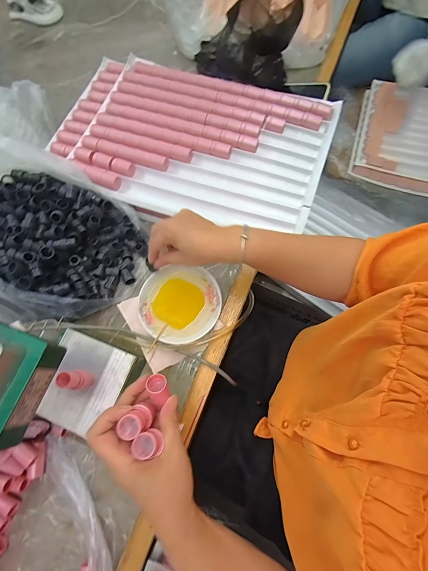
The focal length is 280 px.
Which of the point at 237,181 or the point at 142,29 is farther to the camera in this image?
the point at 142,29

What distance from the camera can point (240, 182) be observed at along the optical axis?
48.2 centimetres

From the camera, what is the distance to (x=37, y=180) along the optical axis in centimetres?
48.6

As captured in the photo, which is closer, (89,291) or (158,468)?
(158,468)

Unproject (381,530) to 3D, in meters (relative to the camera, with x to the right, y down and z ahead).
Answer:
(0.113, 0.165, 0.186)

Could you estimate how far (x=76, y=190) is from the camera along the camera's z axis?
1.541 ft

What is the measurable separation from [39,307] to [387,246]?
1.630 ft

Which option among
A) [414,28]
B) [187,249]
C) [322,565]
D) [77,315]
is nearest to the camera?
[322,565]

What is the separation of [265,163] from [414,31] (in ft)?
2.517

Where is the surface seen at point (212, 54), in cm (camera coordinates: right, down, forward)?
(-0.4, -47.5, 57.0)

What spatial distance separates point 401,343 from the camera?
0.238 m

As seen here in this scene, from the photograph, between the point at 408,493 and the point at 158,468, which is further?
the point at 158,468

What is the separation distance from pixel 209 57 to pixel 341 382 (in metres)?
0.661

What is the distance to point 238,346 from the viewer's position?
0.525 meters

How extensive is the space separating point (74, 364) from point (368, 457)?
1.268ft

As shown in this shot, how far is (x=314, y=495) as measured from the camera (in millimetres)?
286

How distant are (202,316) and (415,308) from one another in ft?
0.964

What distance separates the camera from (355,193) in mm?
838

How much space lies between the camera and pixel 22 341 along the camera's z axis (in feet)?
0.799

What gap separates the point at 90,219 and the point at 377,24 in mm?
986

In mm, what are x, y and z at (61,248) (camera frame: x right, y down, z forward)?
(-257, -62, 464)

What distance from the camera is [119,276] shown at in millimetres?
489

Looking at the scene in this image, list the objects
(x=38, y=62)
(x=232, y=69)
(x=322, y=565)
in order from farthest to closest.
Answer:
(x=38, y=62), (x=232, y=69), (x=322, y=565)
